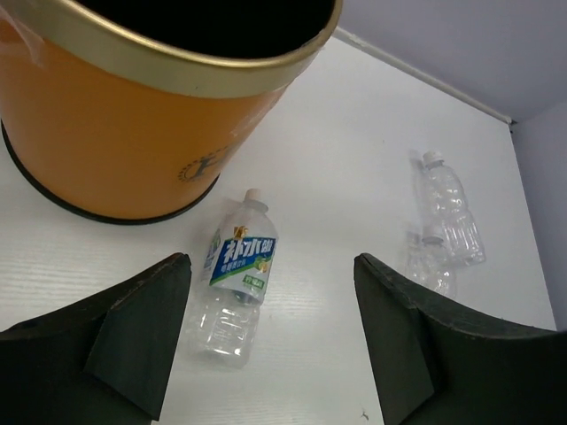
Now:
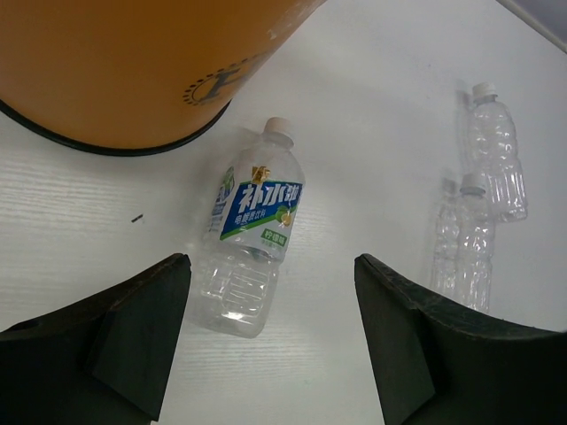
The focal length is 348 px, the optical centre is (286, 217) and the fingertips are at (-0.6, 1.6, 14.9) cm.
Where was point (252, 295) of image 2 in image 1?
[237, 331]
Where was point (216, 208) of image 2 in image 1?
[207, 262]
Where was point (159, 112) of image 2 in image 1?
[161, 188]
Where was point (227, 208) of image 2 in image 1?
[215, 260]
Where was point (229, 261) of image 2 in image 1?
[217, 302]
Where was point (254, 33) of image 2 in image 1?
[225, 130]
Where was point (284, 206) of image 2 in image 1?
[260, 256]
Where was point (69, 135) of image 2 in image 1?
[90, 210]
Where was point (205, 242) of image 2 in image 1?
[197, 290]
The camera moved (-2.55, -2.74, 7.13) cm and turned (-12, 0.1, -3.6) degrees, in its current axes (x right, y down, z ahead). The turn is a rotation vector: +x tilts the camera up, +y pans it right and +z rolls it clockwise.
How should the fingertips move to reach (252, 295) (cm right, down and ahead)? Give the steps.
Same point in image 1: (237, 331)
Lens distortion: small
With the camera's turn undone = (237, 331) rotated by (12, -0.1, 3.6) degrees = (234, 251)
Parallax in y = 251 - 295 = -44 px
Pixels from centre = 251 - 217 = 34 px
Depth = (focal length × move down - pixels from centre × move ahead) / parallax = (348 × (-2.74) - 34 × 7.13) / (-44) = (-953.52 - 242.42) / (-44) = -1195.94 / (-44) = 27.2 cm
Right of the camera = (x - centre x) × depth / focal length = (252 - 286) × 27.2 / 348 = -2.7 cm
Down from the camera = (y - centre y) × depth / focal length = (295 - 217) × 27.2 / 348 = 6.1 cm
From the fingertips = (right, down, depth) - fingertips = (-2.7, 6.1, 27.2) - (-0.6, 1.6, 14.9) = (-2.1, 4.5, 12.3) cm
Is that point where the fingertips would close? no
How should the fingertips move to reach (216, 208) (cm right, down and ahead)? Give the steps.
Same point in image 1: (207, 262)
Lens distortion: small
With the camera's turn undone = (207, 262) rotated by (12, -0.1, 3.6) degrees = (206, 184)
Parallax in y = 184 - 208 = -24 px
Pixels from centre = 184 - 217 = -33 px
Depth = (focal length × move down - pixels from centre × move ahead) / parallax = (348 × (-2.74) - (-33) × 7.13) / (-24) = (-953.52 - (-235.29)) / (-24) = -718.23 / (-24) = 29.9 cm
Right of the camera = (x - centre x) × depth / focal length = (216 - 286) × 29.9 / 348 = -6.0 cm
Down from the camera = (y - centre y) × depth / focal length = (208 - 217) × 29.9 / 348 = -0.8 cm
From the fingertips = (right, down, depth) - fingertips = (-6.0, -0.8, 29.9) - (-0.6, 1.6, 14.9) = (-5.4, -2.4, 15.0) cm
Is that point where the fingertips would close? no
